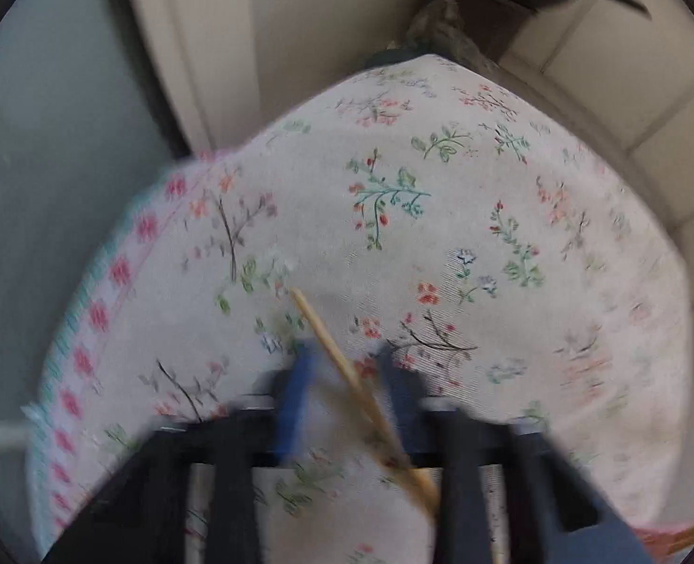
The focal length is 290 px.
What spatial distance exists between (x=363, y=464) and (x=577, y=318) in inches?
6.22

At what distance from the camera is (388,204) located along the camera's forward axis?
150 millimetres

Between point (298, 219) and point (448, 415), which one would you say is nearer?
point (448, 415)

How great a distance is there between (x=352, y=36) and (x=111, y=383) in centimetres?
63.7

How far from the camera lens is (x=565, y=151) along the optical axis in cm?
18.3

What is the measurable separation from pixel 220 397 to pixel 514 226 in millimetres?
187

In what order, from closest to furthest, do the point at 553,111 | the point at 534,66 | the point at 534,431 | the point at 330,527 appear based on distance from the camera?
the point at 534,431, the point at 330,527, the point at 534,66, the point at 553,111

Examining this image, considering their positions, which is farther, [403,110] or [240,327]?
[403,110]

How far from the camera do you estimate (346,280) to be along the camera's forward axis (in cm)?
13.9

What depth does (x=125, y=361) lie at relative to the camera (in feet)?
0.374

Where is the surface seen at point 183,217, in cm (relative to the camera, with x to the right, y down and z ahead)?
(-8.9, -3.5, 13.7)

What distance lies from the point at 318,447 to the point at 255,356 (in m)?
0.051

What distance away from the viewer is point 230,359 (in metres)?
0.123

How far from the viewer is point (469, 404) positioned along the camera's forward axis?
5.04 inches

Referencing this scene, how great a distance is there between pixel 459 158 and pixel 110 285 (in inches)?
8.80

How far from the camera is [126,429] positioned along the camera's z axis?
4.09 inches

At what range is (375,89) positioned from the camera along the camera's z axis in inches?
7.44

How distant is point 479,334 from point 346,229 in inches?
3.45

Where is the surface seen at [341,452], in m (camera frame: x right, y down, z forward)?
(-0.003, 0.078, 0.118)

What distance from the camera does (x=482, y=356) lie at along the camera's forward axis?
13.5cm

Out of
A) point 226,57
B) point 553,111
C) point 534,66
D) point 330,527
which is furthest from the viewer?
point 553,111

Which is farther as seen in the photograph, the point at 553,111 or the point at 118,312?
the point at 553,111

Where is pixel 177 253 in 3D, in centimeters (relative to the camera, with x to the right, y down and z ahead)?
(-8.8, -1.5, 13.2)
